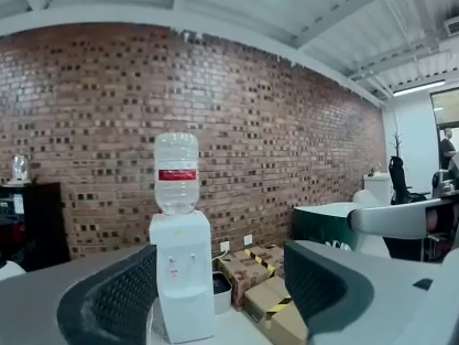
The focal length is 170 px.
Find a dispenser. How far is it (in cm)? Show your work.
Pixel: (184, 281)
Edge pixels: (149, 240), (211, 233)
Apparent span = √((211 - 149)² + (240 - 233)²) = 62 px
Physical span ≈ 29.7 cm
Distance from the camera = focal length · physical span / apparent span = 170 · 29.7 / 62 = 81.4 cm
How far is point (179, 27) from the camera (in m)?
1.313
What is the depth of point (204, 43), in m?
1.412
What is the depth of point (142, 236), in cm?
114.9
